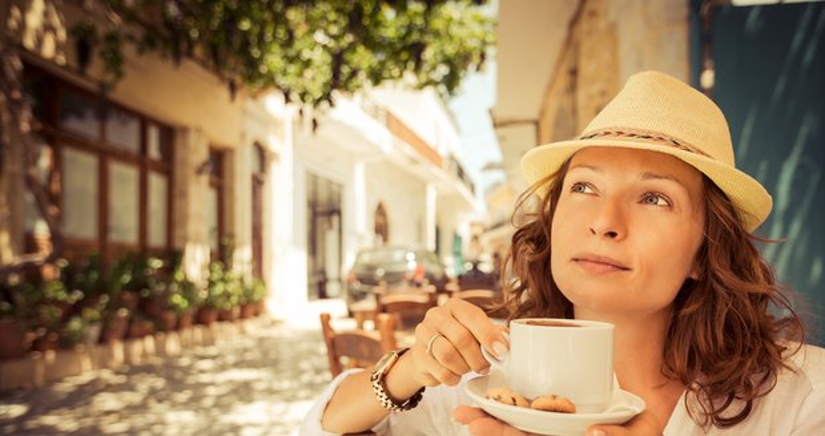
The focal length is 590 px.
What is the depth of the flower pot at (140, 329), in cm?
719.1
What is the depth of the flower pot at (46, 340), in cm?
585.7
